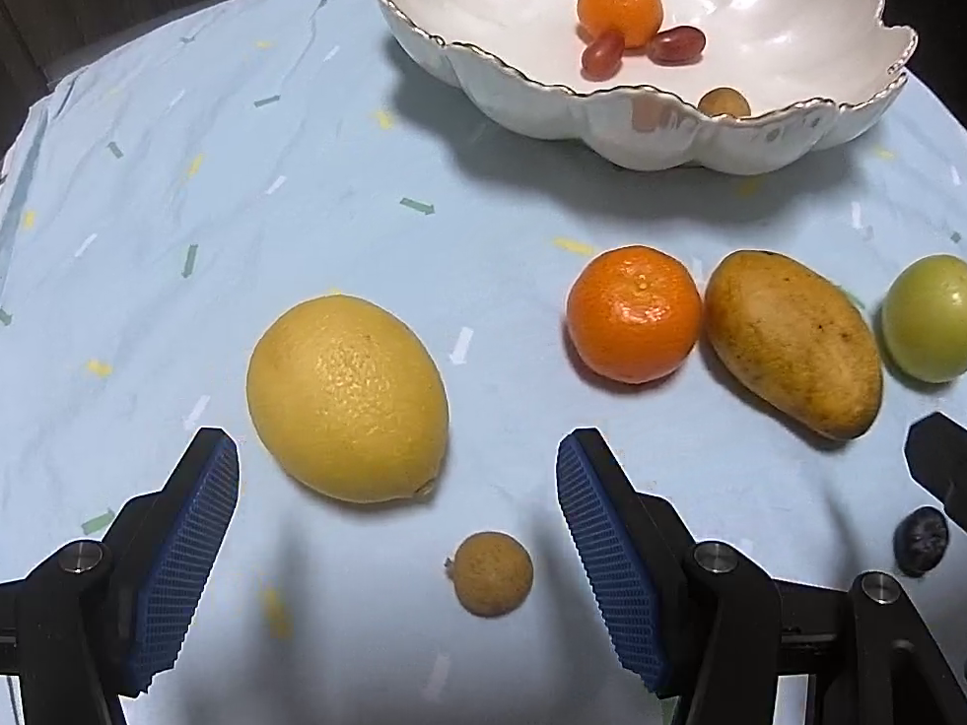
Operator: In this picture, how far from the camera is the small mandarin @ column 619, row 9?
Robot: ~27.6 centimeters
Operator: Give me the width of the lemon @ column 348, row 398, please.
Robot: ~5.2 centimeters
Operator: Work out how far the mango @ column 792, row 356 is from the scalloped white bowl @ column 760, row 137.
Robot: ~7.9 centimeters
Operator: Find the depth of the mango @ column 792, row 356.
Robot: ~15.7 centimeters
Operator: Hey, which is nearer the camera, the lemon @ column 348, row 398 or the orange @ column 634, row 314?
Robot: The lemon
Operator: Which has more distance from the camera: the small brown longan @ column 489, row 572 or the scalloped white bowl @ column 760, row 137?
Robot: The scalloped white bowl
